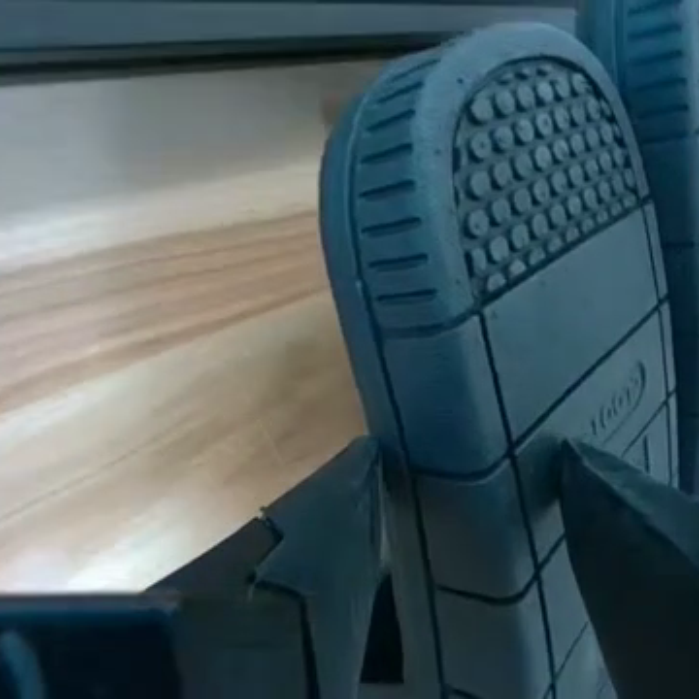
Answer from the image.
**how much do we translate the arm in the plane at right angles to the fingers to target the grey slide at x=494, y=239**
right 1 mm, then up 40 mm

